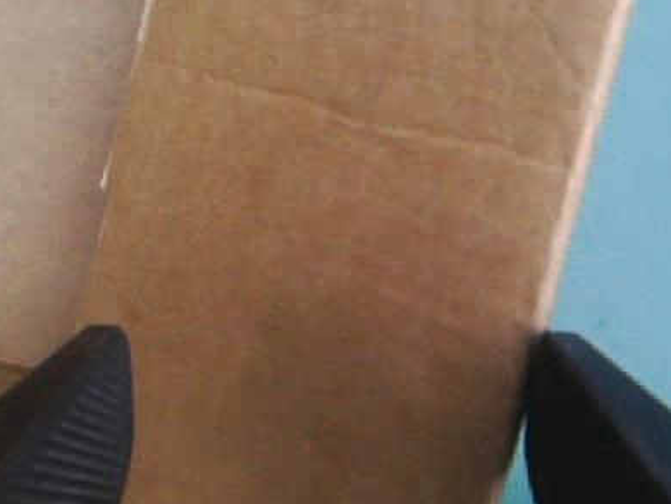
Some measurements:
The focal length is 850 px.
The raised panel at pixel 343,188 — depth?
14.1 centimetres
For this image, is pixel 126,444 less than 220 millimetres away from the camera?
yes
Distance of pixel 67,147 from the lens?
21.4 centimetres
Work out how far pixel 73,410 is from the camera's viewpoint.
9.8 centimetres
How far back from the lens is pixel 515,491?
23.8 centimetres
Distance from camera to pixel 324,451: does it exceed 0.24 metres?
no
